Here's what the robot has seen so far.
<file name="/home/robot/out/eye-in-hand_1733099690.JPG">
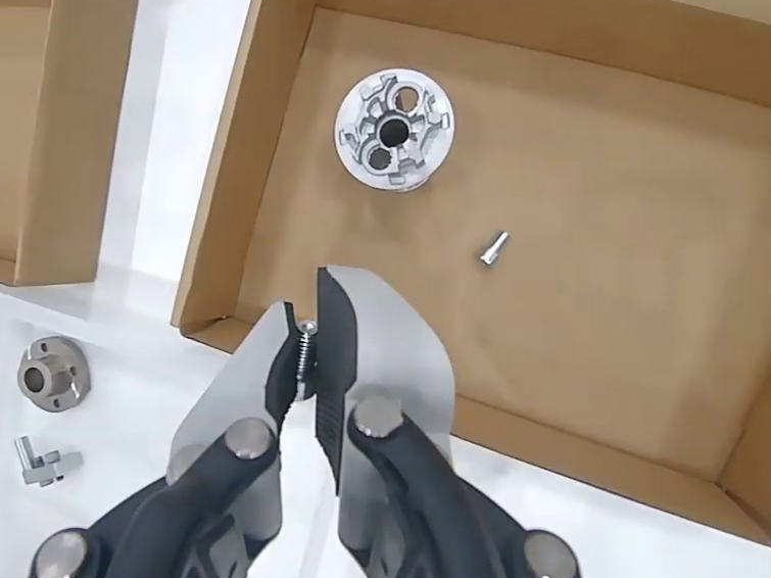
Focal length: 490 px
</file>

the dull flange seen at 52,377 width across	5 cm.
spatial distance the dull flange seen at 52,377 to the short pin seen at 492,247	31 cm.
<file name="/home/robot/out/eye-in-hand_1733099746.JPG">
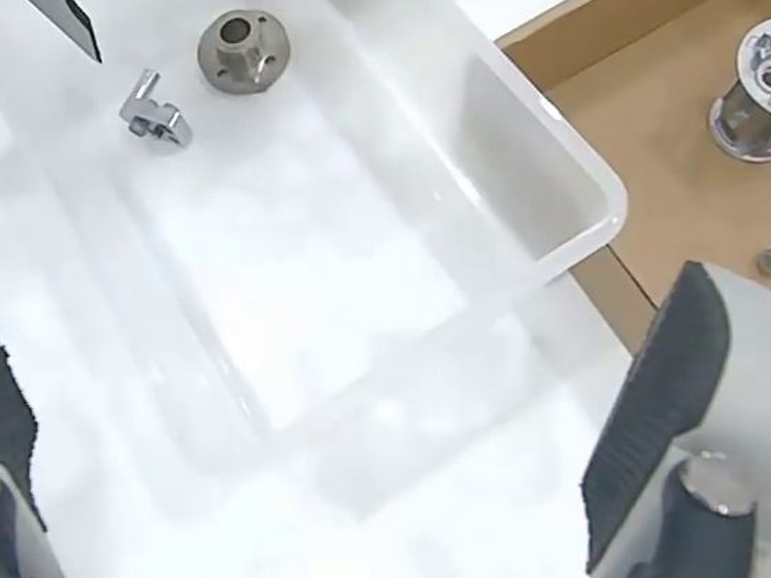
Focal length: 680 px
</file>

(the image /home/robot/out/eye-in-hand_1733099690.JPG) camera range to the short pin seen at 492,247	29 cm.
